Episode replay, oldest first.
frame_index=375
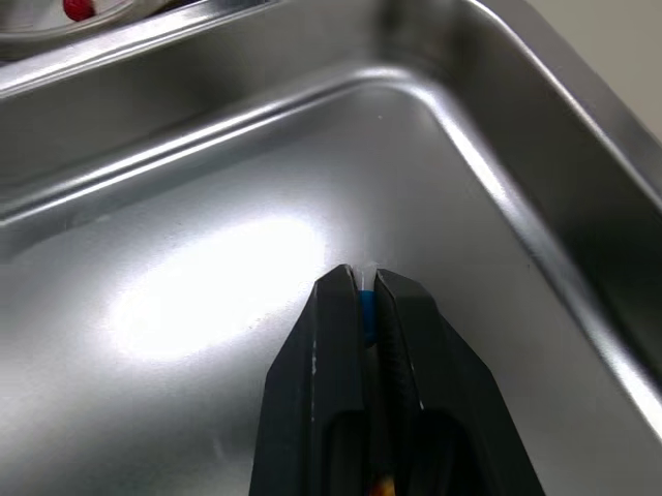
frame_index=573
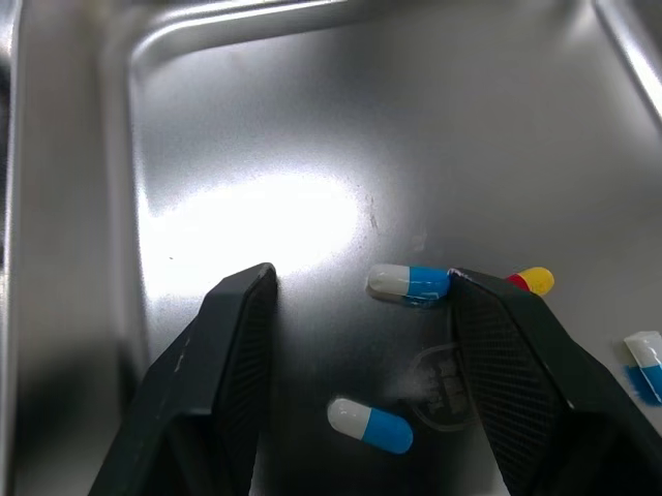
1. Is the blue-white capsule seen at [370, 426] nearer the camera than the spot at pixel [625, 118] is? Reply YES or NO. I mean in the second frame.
YES.
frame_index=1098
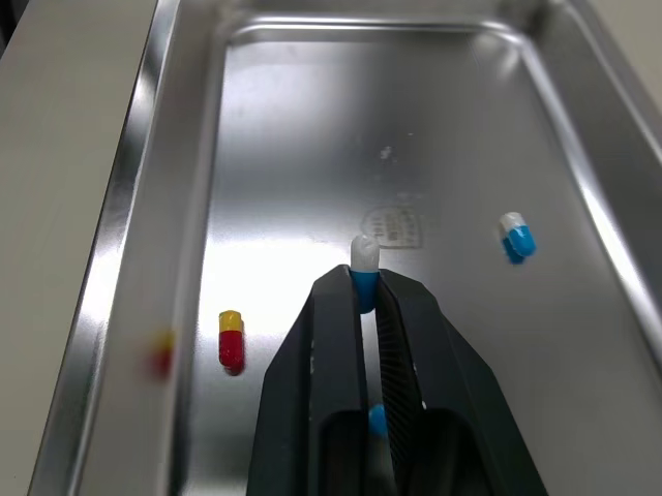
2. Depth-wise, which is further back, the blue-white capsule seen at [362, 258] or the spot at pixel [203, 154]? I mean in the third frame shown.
The spot at pixel [203, 154].
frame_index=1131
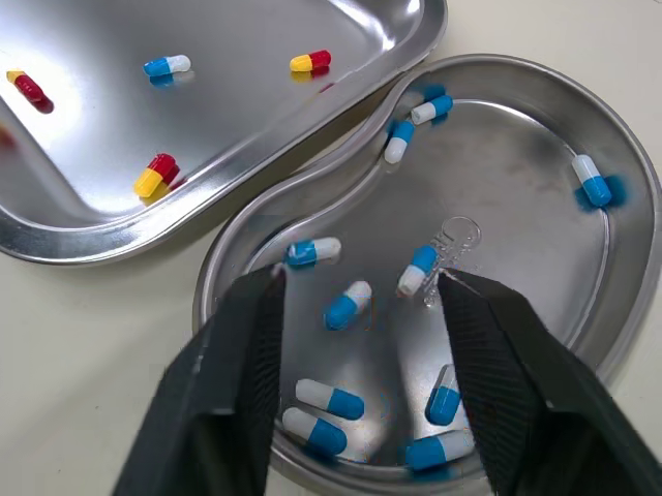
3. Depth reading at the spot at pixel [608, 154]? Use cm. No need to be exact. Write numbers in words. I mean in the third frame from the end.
Twelve centimetres.
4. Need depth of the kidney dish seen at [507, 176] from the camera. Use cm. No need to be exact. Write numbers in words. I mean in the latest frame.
Seventeen centimetres.
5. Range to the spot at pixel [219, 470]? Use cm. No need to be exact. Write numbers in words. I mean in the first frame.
Nine centimetres.
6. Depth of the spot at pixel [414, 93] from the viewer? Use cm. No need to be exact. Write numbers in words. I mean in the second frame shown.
Twelve centimetres.
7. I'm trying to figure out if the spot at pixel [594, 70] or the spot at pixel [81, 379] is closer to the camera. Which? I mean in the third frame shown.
The spot at pixel [81, 379].
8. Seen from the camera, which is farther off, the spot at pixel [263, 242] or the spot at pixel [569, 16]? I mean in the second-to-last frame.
The spot at pixel [569, 16].
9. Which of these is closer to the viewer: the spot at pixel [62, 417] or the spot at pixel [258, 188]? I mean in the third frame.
The spot at pixel [62, 417].
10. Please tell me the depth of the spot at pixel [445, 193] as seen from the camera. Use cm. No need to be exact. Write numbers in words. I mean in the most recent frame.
Seventeen centimetres.
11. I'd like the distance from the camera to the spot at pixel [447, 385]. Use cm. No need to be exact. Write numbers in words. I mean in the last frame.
Thirteen centimetres.
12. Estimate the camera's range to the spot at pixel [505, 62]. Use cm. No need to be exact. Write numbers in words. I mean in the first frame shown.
Eleven centimetres.
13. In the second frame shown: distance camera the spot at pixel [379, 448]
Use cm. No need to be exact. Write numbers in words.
Nine centimetres.
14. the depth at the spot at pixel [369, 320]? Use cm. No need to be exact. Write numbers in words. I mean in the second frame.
Ten centimetres.
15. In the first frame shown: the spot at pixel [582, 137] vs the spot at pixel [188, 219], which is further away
The spot at pixel [188, 219].
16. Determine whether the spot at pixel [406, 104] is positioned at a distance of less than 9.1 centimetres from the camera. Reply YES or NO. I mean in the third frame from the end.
NO.
